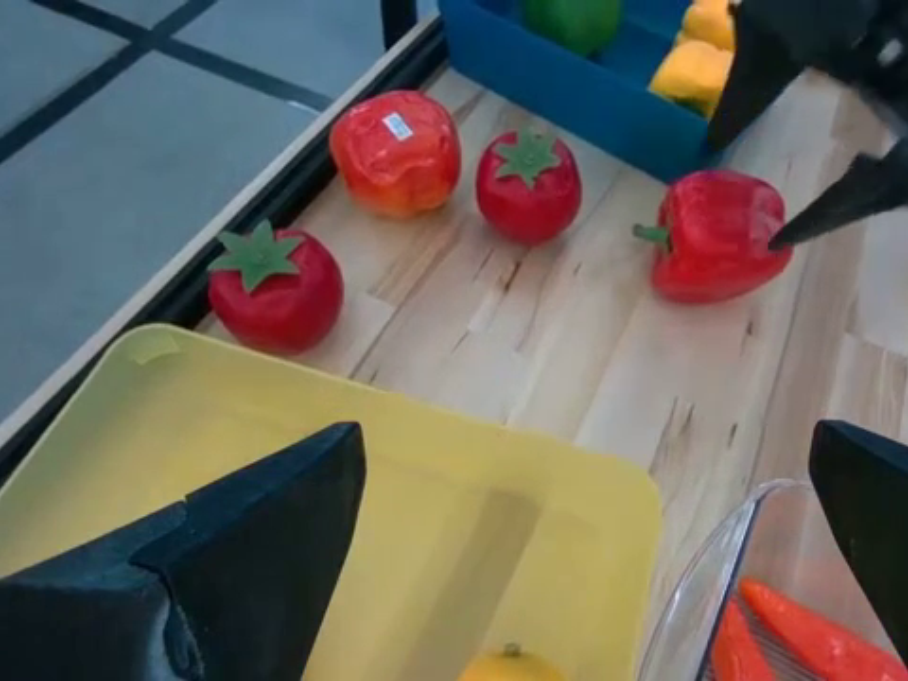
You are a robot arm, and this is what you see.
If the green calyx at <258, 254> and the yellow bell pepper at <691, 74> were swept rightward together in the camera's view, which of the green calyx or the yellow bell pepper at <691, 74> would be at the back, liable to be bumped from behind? The green calyx
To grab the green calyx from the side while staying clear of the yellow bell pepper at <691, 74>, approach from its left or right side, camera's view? Left
